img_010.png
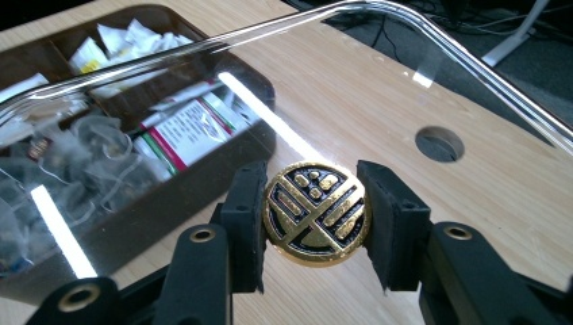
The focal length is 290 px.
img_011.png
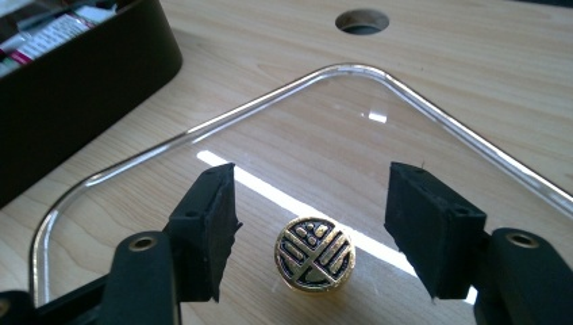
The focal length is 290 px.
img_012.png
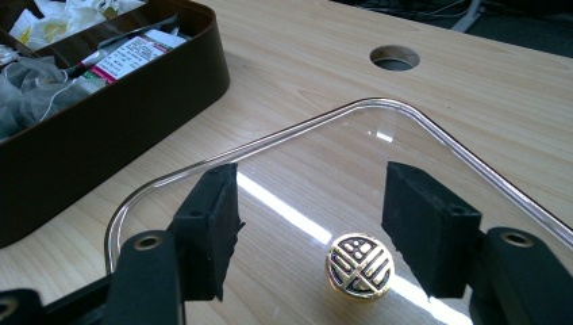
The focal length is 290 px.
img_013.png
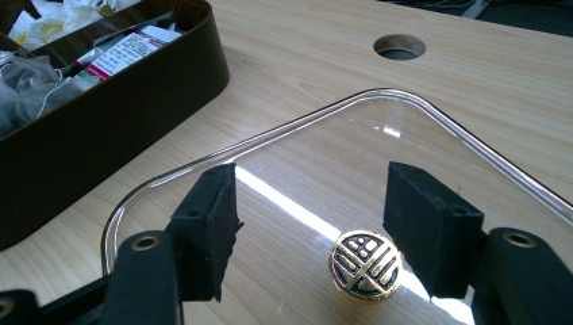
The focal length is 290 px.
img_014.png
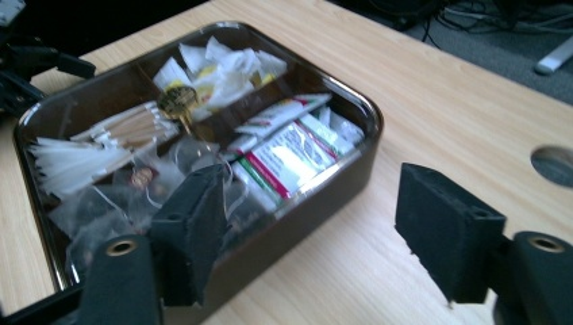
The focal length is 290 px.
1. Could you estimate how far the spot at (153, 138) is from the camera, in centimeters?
25.1 cm.
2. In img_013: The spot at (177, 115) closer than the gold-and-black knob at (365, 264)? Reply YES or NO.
NO.
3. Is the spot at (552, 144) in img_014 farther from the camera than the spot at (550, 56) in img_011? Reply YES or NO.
YES.
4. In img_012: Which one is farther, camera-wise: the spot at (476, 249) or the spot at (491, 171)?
The spot at (491, 171).
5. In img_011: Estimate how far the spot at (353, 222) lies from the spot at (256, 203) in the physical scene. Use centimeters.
5.5 cm.
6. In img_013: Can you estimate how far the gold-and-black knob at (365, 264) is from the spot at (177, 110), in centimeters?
18.8 cm.
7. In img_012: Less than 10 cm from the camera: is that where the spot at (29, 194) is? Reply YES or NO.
NO.
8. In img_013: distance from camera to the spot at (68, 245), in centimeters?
18.7 cm.
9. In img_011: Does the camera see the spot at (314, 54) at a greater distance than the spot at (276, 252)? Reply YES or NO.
YES.
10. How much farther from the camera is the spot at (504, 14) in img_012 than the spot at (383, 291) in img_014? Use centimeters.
145.6 cm.
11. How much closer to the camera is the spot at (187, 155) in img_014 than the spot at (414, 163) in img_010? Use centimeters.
6.3 cm.
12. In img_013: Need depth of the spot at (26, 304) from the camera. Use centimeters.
5.5 cm.
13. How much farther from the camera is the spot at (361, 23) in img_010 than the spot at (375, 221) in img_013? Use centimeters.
149.6 cm.
